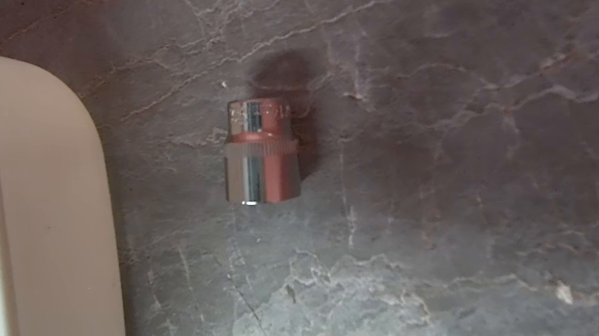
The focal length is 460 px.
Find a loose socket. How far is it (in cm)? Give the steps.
Pixel: (261, 159)
Endpoints: (225, 153), (299, 148)
Span in the image = √((299 − 225)² + (153 − 148)²) = 74 px
Physical span ≈ 2.3 cm
Depth = focal length × physical span ÷ span in the image = 460 × 2.3 ÷ 74 = 14.3 cm
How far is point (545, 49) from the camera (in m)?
0.13
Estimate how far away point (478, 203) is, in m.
0.14
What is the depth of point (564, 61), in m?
0.13
